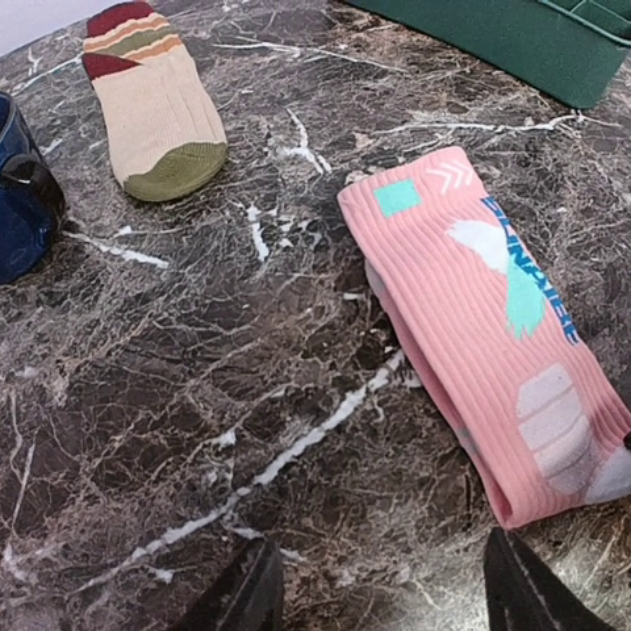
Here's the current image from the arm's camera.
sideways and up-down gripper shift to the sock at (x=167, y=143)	left: 13.7 centimetres, then up: 8.3 centimetres
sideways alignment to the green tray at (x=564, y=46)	right: 14.6 centimetres
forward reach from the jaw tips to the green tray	28.5 centimetres
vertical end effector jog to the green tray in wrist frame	up: 16.1 centimetres
